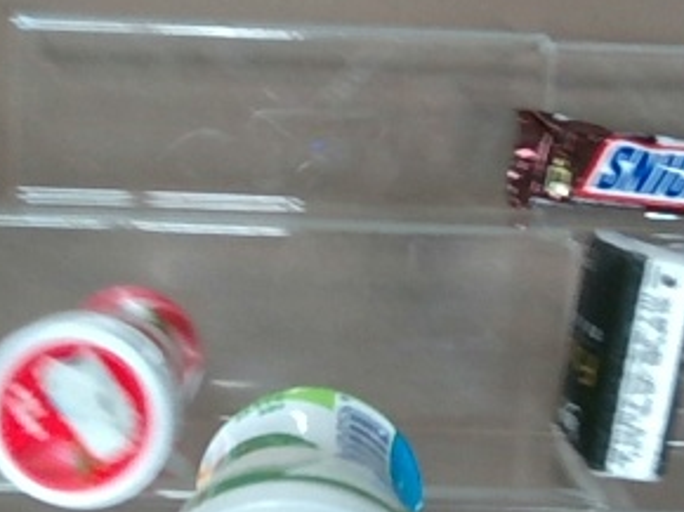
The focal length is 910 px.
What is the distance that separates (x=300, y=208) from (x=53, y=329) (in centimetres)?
18.4

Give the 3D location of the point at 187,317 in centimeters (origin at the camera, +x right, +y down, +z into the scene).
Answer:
(-5.8, 2.3, 34.3)

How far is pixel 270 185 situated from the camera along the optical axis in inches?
16.69

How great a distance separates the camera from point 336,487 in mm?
147

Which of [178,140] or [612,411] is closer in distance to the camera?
[612,411]

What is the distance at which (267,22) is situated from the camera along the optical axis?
41.7 centimetres

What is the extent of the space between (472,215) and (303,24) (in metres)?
0.118

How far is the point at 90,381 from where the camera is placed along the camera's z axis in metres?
0.259

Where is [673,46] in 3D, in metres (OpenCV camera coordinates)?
(0.154, -0.097, 0.421)

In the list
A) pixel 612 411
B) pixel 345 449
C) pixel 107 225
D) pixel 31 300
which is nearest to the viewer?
pixel 345 449

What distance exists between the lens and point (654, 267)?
11.33 inches

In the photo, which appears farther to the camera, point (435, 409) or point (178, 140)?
point (178, 140)

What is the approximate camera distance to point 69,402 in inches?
10.21

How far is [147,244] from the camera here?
1.128 feet

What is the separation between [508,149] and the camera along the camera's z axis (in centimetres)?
42.4

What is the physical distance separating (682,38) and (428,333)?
0.635 ft

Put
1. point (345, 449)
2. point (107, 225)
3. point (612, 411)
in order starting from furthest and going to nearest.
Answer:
point (107, 225)
point (612, 411)
point (345, 449)

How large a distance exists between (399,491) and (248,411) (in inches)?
1.53

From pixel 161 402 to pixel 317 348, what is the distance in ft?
0.329

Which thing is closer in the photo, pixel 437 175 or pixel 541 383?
pixel 541 383

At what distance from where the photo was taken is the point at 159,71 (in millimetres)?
418

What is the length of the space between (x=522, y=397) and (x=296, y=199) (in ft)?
0.464

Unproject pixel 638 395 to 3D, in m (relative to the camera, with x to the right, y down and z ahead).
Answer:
(0.097, 0.046, 0.295)
